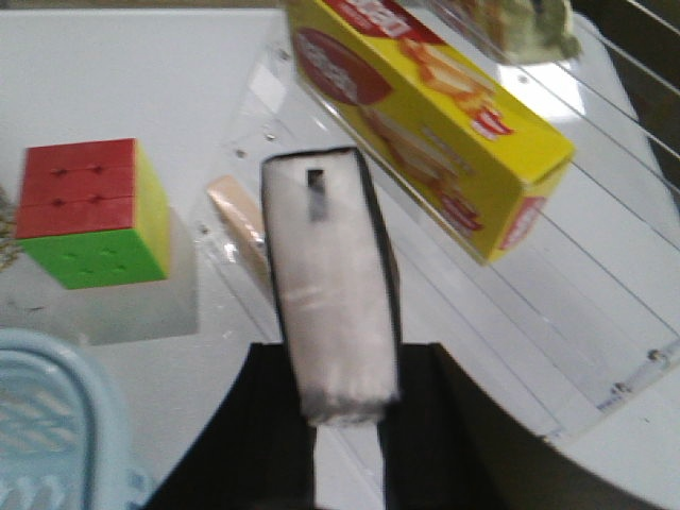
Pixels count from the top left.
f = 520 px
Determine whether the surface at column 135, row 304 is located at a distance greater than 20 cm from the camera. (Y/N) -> Y
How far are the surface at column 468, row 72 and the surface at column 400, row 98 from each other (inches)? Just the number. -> 1.5
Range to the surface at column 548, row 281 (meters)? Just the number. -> 0.487
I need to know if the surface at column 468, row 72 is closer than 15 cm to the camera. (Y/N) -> N
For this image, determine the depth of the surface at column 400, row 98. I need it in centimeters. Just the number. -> 29.2
